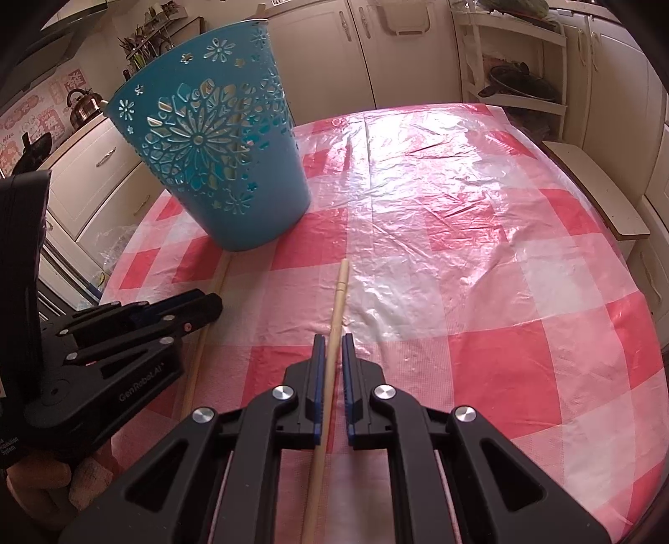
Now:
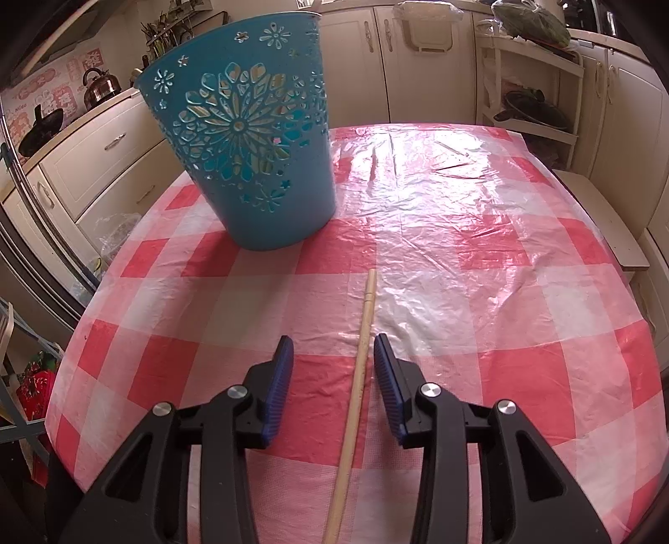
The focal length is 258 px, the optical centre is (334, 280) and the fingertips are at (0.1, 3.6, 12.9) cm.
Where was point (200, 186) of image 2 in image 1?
[176, 198]
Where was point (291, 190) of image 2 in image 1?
[259, 191]
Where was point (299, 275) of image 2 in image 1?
[274, 271]
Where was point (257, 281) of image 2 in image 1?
[237, 281]
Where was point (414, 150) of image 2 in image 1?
[389, 135]
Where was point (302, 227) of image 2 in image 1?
[277, 224]
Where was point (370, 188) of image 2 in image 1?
[343, 179]
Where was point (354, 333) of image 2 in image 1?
[324, 323]
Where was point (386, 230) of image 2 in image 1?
[358, 219]
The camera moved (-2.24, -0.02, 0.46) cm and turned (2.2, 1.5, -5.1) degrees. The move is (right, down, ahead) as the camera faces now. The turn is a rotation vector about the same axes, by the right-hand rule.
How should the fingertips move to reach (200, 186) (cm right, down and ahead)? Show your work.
In image 1: (176, 198)
Lens distortion: too large to triangulate
Estimated depth ~ 15.3 cm
Right of the camera ~ -9.3 cm
Down from the camera ~ -6.5 cm
Offset = (right, down, depth) - fingertips = (-9.3, -6.5, 15.3) - (0.1, 3.6, 12.9) = (-9.4, -10.1, 2.4) cm
Would the fingertips close on that exact spot? no
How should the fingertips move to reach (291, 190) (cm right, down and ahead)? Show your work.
In image 1: (259, 191)
Lens distortion: too large to triangulate
Estimated depth ~ 15.9 cm
Right of the camera ~ -2.8 cm
Down from the camera ~ -5.9 cm
Offset = (right, down, depth) - fingertips = (-2.8, -5.9, 15.9) - (0.1, 3.6, 12.9) = (-2.9, -9.5, 3.0) cm
Would the fingertips close on that exact spot? no
